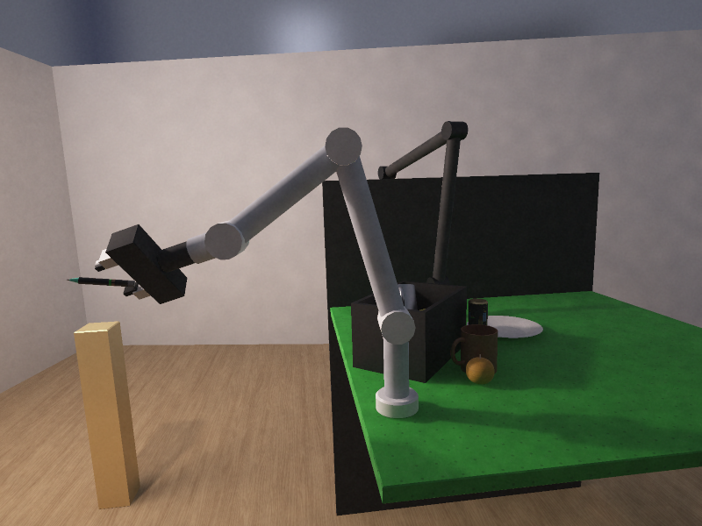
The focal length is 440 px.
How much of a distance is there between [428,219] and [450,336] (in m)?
0.670

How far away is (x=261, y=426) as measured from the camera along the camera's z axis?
2602mm

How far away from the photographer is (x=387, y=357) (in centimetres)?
86.7

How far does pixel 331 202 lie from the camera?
165.2cm

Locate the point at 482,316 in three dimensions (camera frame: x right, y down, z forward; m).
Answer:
(0.361, 0.149, 1.203)

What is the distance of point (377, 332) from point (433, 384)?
0.582 feet

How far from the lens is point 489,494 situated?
1941 millimetres

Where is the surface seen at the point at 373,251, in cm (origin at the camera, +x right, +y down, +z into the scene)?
(4.2, -2.2, 82.1)

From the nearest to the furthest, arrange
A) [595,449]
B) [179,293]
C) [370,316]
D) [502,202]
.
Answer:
[595,449] < [179,293] < [370,316] < [502,202]

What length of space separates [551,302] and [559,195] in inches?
17.25

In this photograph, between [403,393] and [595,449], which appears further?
[403,393]

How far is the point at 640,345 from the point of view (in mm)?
1205

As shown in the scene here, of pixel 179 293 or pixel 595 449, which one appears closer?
pixel 595 449

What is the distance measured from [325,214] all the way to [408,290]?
63.6cm

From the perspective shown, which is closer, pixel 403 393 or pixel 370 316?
pixel 403 393

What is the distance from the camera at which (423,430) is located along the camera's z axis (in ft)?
2.686

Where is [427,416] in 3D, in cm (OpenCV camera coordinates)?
(15.3, 30.6, 86.8)

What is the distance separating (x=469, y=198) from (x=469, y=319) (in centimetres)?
65.7

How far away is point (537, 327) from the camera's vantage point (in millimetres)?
1328

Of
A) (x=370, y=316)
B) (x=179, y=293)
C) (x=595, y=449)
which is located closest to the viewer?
(x=595, y=449)

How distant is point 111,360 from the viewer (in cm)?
185.1

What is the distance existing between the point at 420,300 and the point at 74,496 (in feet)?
6.365

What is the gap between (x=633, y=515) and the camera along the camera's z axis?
181.2cm
